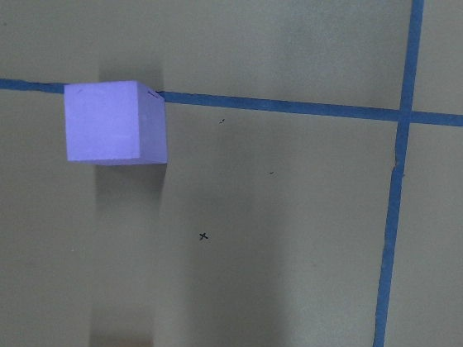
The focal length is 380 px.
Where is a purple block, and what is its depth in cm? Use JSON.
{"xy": [114, 117], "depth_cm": 29.4}
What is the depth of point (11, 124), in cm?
36.5
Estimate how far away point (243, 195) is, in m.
0.347
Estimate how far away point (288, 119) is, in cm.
34.1
